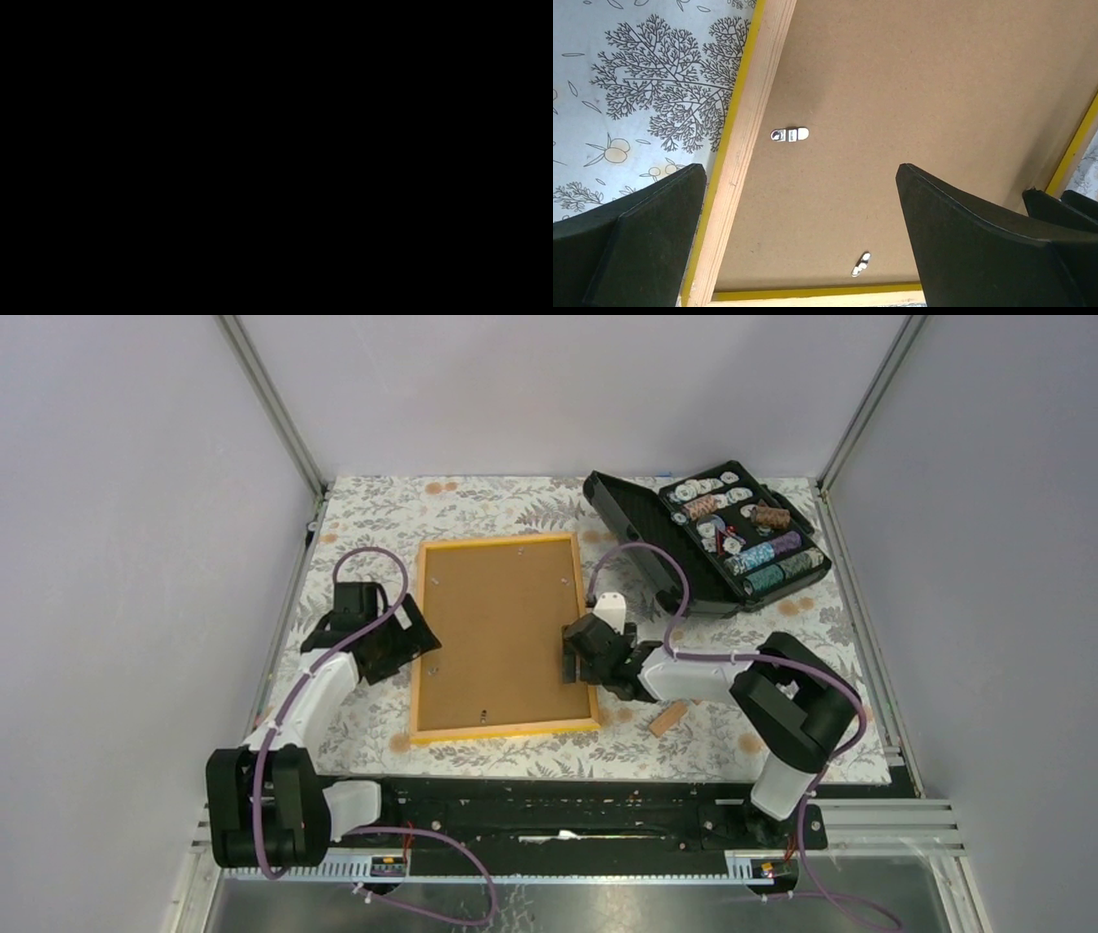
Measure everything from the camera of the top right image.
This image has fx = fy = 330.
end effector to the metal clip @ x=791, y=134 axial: 4.8 cm
